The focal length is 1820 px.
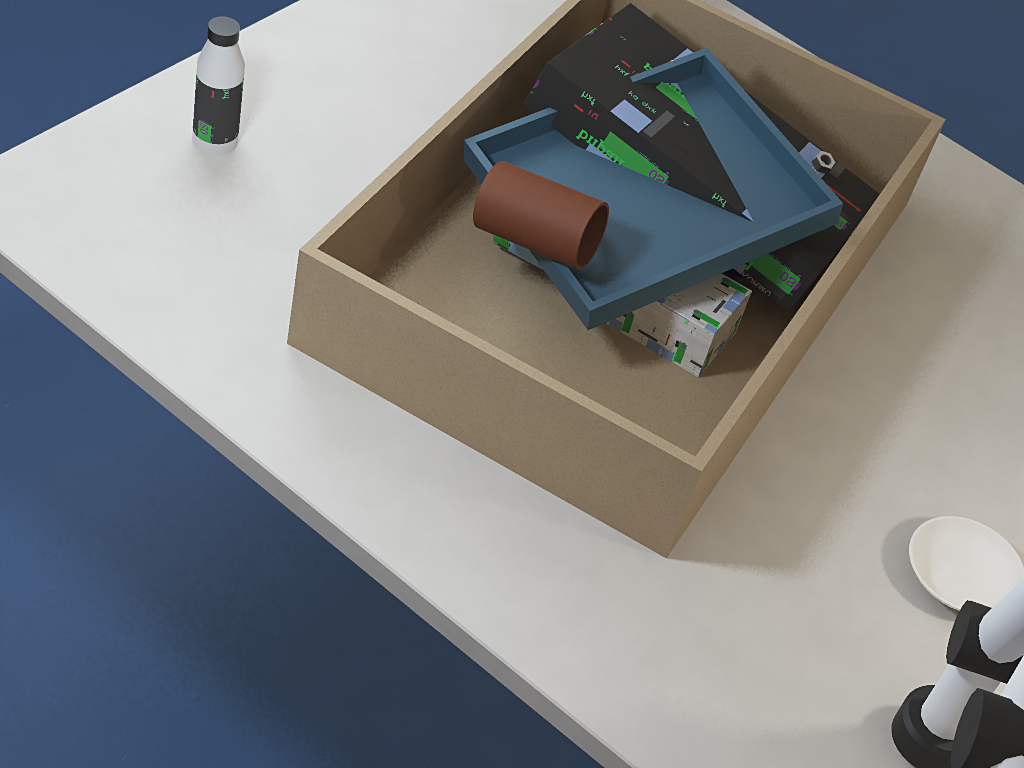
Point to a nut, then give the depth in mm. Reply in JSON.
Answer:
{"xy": [825, 159], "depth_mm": 1860}

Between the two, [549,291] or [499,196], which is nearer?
[499,196]

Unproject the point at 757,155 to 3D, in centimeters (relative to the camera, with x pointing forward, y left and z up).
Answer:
(178.9, -24.2, 22.5)

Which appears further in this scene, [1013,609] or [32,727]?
[32,727]

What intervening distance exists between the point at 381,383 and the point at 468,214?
268 mm

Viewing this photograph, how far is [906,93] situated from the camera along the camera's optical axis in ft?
10.593

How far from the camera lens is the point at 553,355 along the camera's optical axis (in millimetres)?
1718

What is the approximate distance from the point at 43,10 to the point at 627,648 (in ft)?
6.127

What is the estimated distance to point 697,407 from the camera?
1.706 m

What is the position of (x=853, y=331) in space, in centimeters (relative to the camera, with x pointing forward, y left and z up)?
(182.1, -34.2, 5.3)

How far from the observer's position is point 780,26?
129.84 inches

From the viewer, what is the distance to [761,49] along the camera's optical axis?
1.935 metres

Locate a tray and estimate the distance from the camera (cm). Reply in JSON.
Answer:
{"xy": [660, 217], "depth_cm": 173.7}

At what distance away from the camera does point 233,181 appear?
1.804m

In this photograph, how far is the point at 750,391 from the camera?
1.567m

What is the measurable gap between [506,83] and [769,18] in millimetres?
1596

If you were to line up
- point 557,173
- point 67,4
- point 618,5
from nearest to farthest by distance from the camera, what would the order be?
point 557,173 → point 618,5 → point 67,4

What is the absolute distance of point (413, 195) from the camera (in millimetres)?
1745

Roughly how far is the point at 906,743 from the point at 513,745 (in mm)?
790
